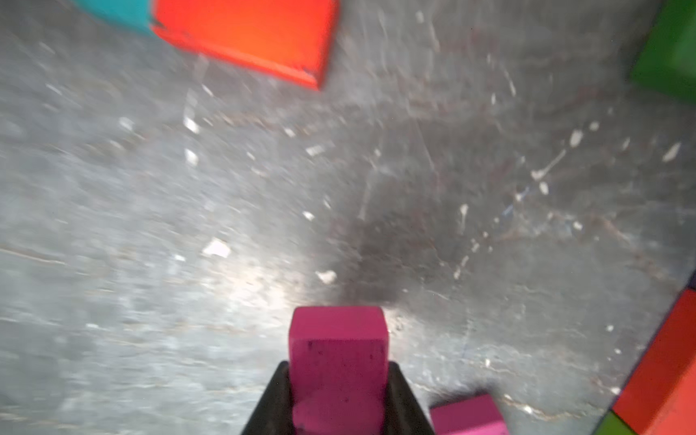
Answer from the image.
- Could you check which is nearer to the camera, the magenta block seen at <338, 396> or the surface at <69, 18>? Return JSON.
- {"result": "magenta block seen at <338, 396>"}
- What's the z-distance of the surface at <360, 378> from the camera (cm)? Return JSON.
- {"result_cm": 7.9}
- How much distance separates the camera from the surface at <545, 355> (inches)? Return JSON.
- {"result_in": 5.1}
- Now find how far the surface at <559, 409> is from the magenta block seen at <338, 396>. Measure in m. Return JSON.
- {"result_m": 0.124}
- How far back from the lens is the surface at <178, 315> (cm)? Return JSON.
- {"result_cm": 13.5}
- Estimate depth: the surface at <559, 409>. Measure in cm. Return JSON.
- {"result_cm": 13.4}
